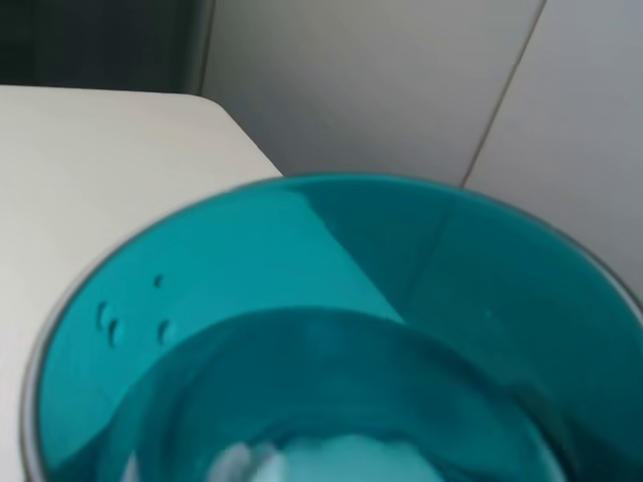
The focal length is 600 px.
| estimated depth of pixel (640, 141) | 39.5cm |
